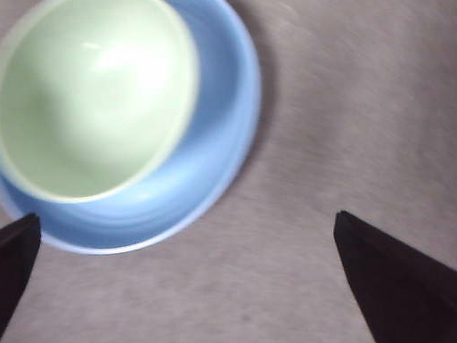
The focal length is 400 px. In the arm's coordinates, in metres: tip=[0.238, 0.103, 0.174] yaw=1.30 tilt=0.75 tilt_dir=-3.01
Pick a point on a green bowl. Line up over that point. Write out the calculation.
Green bowl: pixel (92, 89)
Spot straight below the gripper: (265, 243)
Error right in the picture ≈ -0.117 m
Error up in the picture ≈ 0.109 m
Picture right, in the arm's axes = (cos(yaw), sin(yaw)) = (cos(1.30), sin(1.30)) = (0.267, 0.964)
Picture up, in the arm's axes = (-sin(yaw), cos(yaw)) = (-0.964, 0.267)
Move = error right × picture right + error up × picture up = -0.117 × (0.267, 0.964) + 0.109 × (-0.964, 0.267) = (-0.136, -0.084) m
New position = tip + move = (0.238, 0.103) + (-0.136, -0.084) = (0.102, 0.019) m
Length of the move = √((-0.136)² + (-0.084)²) = 0.160 m
Lined up to begin with (within 0.02 m)? 0.160 ≥ 0.02, so no
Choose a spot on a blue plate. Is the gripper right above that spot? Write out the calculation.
Blue plate: pixel (139, 216)
Spot straight below the gripper: (265, 243)
Error right in the picture ≈ -0.083 m
Error up in the picture ≈ 0.016 m
Picture right, in the arm's axes = (cos(yaw), sin(yaw)) = (cos(1.30), sin(1.30)) = (0.267, 0.964)
Picture up, in the arm's axes = (-sin(yaw), cos(yaw)) = (-0.964, 0.267)
Move = error right × picture right + error up × picture up = -0.083 × (0.267, 0.964) + 0.016 × (-0.964, 0.267) = (-0.038, -0.076) m
New position = tip + move = (0.238, 0.103) + (-0.038, -0.076) = (0.200, 0.027) m
Length of the move = √((-0.038)² + (-0.076)²) = 0.085 m
Lined up (within 0.02 m)? 0.085 ≥ 0.02, so no
